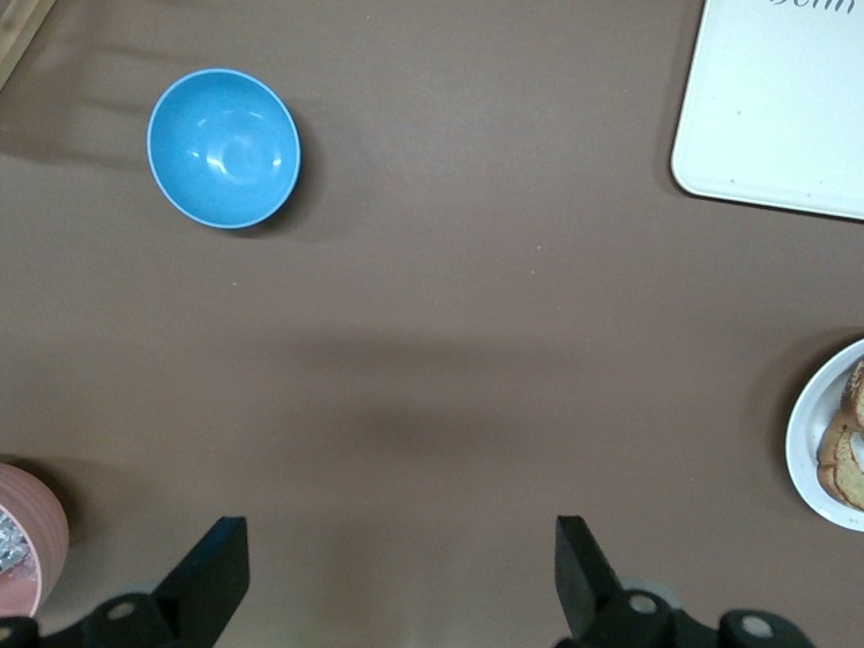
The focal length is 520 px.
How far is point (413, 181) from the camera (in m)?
0.510
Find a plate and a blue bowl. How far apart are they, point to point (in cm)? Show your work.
Plate: pixel (817, 405), depth ~ 54.3 cm
Blue bowl: pixel (223, 142), depth ~ 49.2 cm
Gap across the image ~ 65.3 cm
Depth gap = 54.3 - 49.2 = 5.1 cm
Straight-line distance = sqrt(gap across the image**2 + depth gap**2) = sqrt(65.3**2 + 5.1**2) = 65.5 cm
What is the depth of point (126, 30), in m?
0.485
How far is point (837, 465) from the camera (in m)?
0.535
